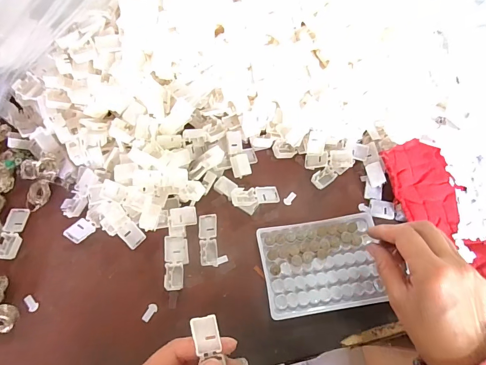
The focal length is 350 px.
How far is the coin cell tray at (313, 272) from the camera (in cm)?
36.7
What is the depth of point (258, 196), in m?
0.391
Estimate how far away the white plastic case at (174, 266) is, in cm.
36.6
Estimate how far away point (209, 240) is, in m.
0.373
